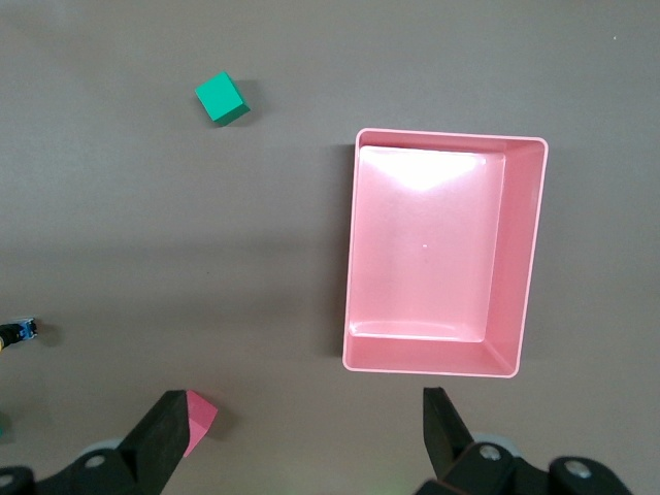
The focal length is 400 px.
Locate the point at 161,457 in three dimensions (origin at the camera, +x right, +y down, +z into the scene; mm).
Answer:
(-54, 66, 125)

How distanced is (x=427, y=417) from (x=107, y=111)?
634 mm

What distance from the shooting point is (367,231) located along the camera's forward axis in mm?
614

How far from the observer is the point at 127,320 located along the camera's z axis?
64.2cm

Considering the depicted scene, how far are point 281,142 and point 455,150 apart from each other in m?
0.257

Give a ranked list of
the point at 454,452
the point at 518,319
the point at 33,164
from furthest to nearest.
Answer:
the point at 33,164, the point at 518,319, the point at 454,452

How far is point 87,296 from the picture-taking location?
0.636 m

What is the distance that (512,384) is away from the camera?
2.148ft

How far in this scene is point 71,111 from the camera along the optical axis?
0.587 meters

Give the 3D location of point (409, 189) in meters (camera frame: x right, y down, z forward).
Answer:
(0.117, -0.090, 0.601)

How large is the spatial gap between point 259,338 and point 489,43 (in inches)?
22.11

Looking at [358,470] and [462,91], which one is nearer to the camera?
[462,91]

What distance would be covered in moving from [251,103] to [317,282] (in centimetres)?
28.5

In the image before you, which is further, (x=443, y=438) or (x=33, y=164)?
(x=33, y=164)

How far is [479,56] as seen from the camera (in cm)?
56.8

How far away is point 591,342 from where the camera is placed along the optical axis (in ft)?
2.102

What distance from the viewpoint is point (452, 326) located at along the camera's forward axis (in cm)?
63.9

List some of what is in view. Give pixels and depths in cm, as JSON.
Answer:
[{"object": "pink bin", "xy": [425, 253], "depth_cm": 61.8}]
